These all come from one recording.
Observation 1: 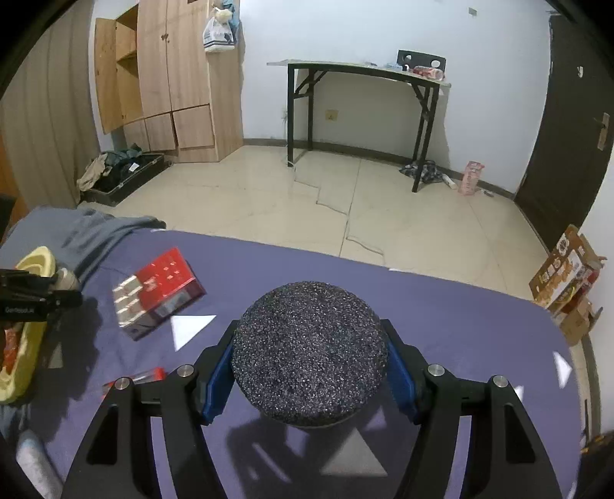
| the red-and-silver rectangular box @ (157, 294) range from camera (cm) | 18.9 |
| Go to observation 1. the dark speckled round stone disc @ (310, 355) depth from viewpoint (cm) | 8.5 |
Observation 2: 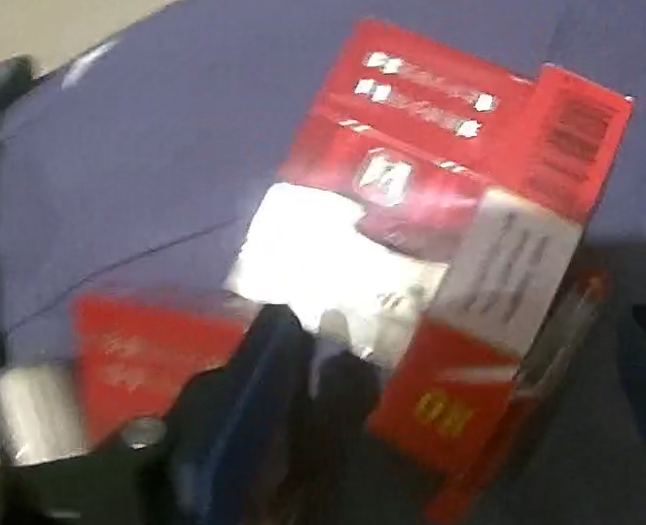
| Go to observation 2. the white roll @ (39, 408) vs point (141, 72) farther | point (141, 72) |
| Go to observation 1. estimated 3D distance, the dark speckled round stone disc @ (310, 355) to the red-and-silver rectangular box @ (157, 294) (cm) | 17.6 |
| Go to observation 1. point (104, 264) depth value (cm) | 23.8 |
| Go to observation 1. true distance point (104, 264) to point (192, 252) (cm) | 14.7 |
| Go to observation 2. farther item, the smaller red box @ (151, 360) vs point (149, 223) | point (149, 223) |
